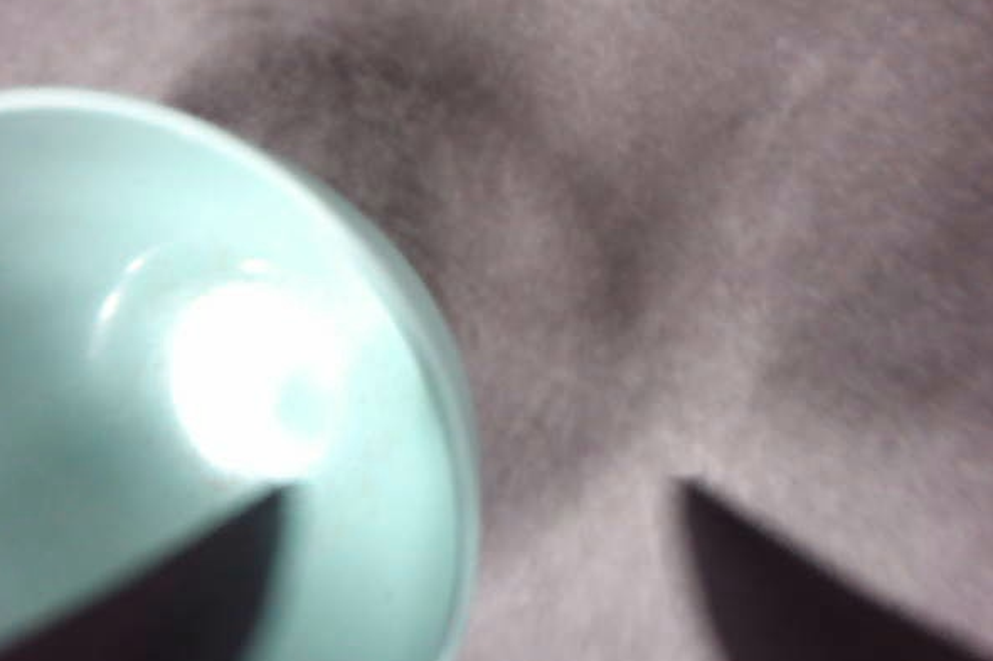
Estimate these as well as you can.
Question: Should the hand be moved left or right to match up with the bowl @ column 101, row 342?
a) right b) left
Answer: b) left

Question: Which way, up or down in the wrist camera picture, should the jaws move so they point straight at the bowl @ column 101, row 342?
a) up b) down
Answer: a) up

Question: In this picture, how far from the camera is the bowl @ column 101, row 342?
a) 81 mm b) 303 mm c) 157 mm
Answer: c) 157 mm

